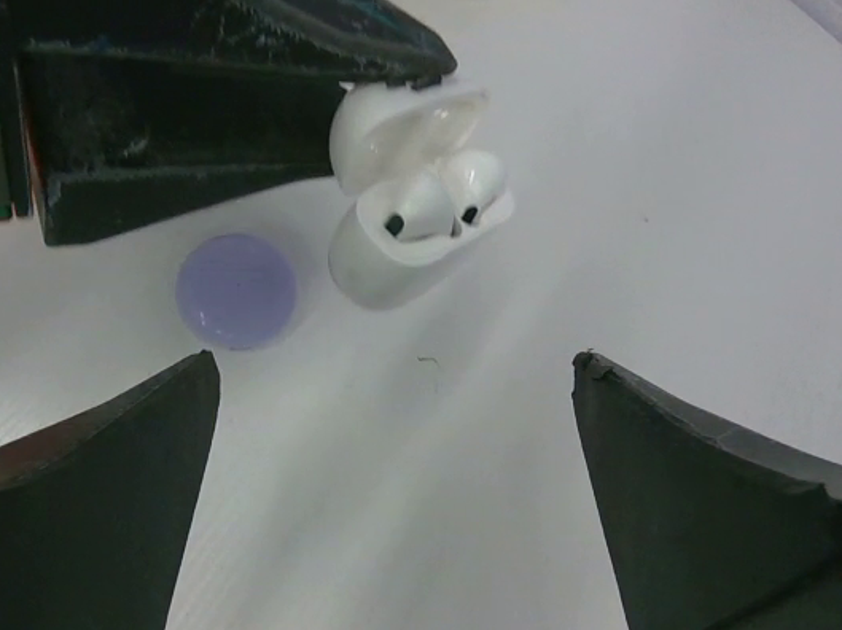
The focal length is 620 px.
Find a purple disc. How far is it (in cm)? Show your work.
Position in the image: (234, 283)
Edges: (177, 291), (296, 291)
Apparent size = 296 − 177 = 119 px
Physical size ≈ 4.7 cm
Distance from the camera = focal length × physical size / apparent size = 620 × 4.7 / 119 = 24.5 cm
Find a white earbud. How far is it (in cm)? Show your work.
Position in the image: (471, 174)
Edges: (449, 159), (492, 202)
Apparent size = √((492 − 449)² + (202 − 159)²) = 61 px
Physical size ≈ 1.3 cm
Distance from the camera = focal length × physical size / apparent size = 620 × 1.3 / 61 = 13.2 cm
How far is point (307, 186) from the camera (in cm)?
29.2
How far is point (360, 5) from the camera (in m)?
0.122
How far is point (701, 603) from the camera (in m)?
0.088
